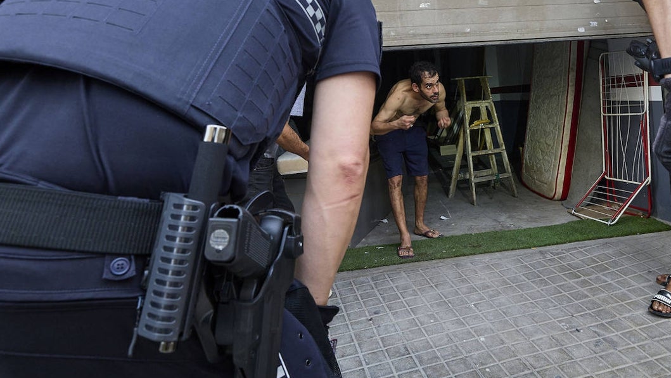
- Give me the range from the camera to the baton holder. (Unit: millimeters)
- Estimated at 584mm.
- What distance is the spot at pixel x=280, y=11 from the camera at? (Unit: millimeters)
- 708mm.
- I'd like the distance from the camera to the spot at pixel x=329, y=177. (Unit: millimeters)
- Maybe 766mm.
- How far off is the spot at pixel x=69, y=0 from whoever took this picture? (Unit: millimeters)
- I'd say 656mm.
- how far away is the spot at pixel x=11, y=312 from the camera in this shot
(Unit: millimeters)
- Roughly 597mm from the viewpoint.
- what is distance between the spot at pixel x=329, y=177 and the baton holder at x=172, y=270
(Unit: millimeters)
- It comes to 246mm.
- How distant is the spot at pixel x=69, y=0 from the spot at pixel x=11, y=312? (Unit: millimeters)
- Looks like 338mm.
